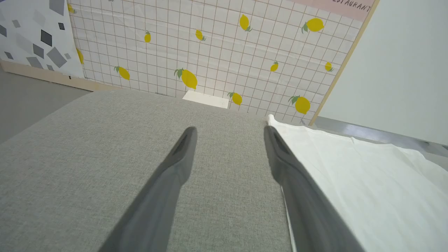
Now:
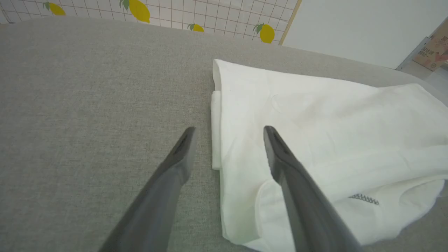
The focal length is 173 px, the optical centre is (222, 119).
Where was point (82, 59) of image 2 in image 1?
[138, 141]
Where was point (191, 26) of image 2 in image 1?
[230, 94]
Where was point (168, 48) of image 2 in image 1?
[212, 134]
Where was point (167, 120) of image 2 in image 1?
[205, 226]
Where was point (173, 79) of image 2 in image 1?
[215, 172]
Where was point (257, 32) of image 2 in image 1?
[293, 102]
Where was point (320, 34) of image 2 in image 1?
[359, 106]
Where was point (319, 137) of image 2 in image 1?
out of view
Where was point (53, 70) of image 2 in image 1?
[113, 152]
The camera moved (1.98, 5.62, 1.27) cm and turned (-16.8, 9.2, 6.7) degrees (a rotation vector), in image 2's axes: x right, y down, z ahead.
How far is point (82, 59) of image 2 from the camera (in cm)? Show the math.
Match in image 1: (138, 141)
Lens distortion: too large to triangulate
Depth by eye ≈ 21.8 cm
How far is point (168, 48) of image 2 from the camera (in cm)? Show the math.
Match in image 1: (212, 134)
Lens distortion: small
Corrected for the turn = (212, 134) rotated by (16.8, -9.2, -6.7) degrees = (182, 85)
Disparity in y = 85 - 48 = 37 px
Pixels from centre = 85 - 119 = -34 px
Depth = (focal length · move down - pixels from centre · move ahead) / disparity = (173 · 5.62 - (-34) · 1.27) / 37 = (972.26 - (-43.18)) / 37 = 1015.44 / 37 = 27.4 cm
